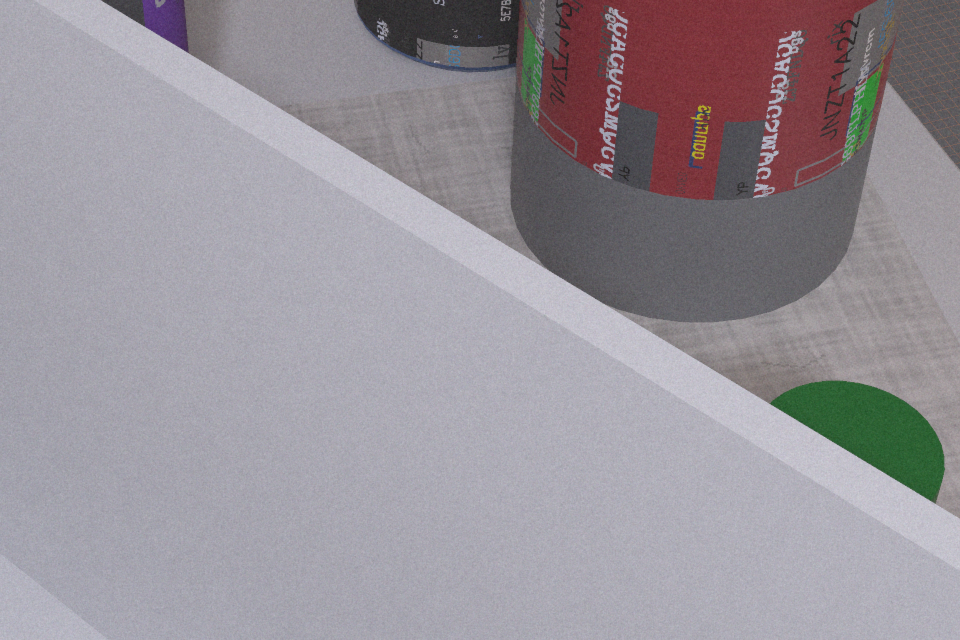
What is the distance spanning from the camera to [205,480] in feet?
1.172

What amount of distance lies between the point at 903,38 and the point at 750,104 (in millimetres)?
1352

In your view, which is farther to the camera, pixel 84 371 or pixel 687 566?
pixel 84 371

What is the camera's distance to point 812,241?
1.627 ft

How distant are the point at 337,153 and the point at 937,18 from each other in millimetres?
1567

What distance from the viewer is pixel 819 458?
249 mm

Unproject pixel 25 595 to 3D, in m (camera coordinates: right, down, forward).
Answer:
(-0.095, 0.058, 0.437)

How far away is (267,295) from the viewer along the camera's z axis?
1.012 ft

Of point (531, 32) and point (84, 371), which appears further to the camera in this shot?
point (531, 32)

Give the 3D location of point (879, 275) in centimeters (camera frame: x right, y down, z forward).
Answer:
(9.9, -1.1, 51.6)

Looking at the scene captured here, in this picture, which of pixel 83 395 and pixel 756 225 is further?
pixel 756 225

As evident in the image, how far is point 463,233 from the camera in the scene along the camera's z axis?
0.274m

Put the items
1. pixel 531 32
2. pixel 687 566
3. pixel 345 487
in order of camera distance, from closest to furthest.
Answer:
pixel 687 566 → pixel 345 487 → pixel 531 32

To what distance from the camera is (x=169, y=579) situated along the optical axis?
391mm

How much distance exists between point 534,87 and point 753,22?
0.065 metres

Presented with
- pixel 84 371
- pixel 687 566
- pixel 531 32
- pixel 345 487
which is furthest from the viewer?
pixel 531 32

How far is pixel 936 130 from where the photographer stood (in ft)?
5.499

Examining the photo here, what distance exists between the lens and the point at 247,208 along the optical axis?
0.979 feet

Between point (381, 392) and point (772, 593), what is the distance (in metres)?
0.068

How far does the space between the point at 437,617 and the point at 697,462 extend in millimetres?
82

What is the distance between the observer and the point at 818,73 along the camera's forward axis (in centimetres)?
45.3

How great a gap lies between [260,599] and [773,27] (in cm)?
16.6

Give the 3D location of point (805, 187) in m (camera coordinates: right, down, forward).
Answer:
(0.075, -0.030, 0.479)
